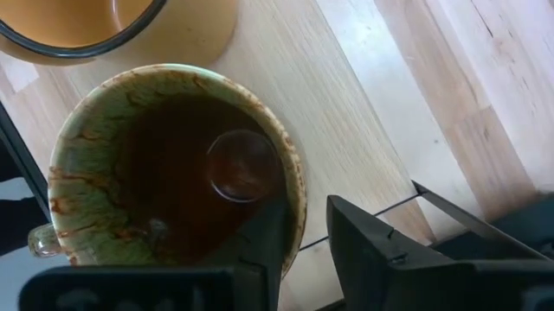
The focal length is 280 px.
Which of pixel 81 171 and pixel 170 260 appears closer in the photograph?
pixel 81 171

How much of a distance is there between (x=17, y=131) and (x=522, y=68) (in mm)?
468

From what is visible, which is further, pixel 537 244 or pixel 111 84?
pixel 537 244

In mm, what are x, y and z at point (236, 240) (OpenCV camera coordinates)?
(-10, 21, 69)

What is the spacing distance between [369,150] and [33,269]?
354 mm

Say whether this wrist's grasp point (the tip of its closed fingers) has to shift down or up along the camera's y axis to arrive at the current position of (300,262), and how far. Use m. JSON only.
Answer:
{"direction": "down", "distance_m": 0.068}

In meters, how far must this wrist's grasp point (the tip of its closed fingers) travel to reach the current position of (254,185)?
0.072

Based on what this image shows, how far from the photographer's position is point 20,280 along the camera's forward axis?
0.290m

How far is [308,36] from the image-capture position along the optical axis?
198 millimetres

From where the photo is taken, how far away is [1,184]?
0.931 ft

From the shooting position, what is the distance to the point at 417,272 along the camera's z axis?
49 millimetres

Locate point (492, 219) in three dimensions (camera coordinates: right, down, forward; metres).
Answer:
(0.183, 0.054, 0.236)

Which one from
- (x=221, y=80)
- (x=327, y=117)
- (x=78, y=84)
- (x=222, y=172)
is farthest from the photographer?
(x=78, y=84)

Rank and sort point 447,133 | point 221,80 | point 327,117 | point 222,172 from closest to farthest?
point 221,80 < point 222,172 < point 327,117 < point 447,133

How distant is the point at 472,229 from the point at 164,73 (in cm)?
25.7

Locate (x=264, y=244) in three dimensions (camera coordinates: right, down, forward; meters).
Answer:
(-0.003, 0.021, 0.067)

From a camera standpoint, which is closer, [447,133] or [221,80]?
[221,80]

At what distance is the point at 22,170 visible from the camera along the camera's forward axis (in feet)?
0.929

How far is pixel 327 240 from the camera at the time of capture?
0.746 feet

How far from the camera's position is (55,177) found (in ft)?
0.310

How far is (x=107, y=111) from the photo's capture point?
102mm

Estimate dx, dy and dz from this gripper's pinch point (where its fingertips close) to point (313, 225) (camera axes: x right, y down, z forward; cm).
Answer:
(1.6, 3.3, 10.0)

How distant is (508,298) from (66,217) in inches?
4.75

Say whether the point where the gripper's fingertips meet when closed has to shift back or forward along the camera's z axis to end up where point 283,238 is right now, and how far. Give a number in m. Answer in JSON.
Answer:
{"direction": "back", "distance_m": 0.019}

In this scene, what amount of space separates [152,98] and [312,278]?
0.190 m

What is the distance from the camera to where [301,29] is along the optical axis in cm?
19.8

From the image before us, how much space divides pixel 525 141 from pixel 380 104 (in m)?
0.120
